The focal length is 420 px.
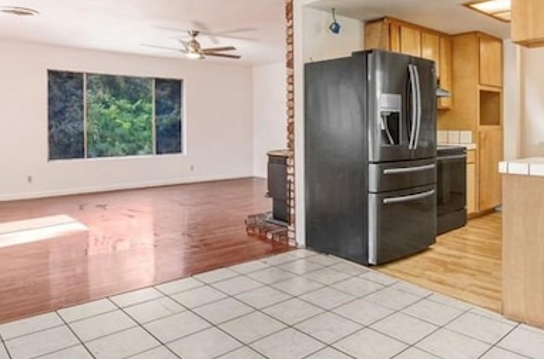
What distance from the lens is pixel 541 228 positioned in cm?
233

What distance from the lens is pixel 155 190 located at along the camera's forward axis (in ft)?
27.2

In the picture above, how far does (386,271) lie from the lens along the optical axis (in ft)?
11.4

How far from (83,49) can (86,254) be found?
4.81 m

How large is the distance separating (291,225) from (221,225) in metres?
1.22

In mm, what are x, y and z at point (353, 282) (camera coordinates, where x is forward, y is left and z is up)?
(3243, -632, -769)

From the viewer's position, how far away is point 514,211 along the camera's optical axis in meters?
2.45

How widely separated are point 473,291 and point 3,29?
679 centimetres

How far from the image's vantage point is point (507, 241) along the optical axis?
2493 mm

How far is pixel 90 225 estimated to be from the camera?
554 cm

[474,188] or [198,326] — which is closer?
[198,326]

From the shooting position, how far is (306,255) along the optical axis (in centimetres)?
397

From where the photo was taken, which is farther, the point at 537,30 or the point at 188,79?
the point at 188,79

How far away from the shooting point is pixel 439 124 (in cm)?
539

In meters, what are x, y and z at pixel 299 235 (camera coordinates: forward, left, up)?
(4.28, -0.30, -0.55)

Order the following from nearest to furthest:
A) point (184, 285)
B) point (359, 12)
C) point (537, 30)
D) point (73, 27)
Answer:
point (537, 30) < point (184, 285) < point (359, 12) < point (73, 27)

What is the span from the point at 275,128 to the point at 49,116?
4249mm

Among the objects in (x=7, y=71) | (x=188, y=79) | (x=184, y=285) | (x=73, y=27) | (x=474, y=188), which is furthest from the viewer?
(x=188, y=79)

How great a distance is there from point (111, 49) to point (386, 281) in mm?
6588

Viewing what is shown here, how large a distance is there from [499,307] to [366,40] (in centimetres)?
308

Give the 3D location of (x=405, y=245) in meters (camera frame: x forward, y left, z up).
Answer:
(3.71, -1.19, -0.58)

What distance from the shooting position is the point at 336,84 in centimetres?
366

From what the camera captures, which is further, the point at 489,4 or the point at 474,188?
the point at 474,188
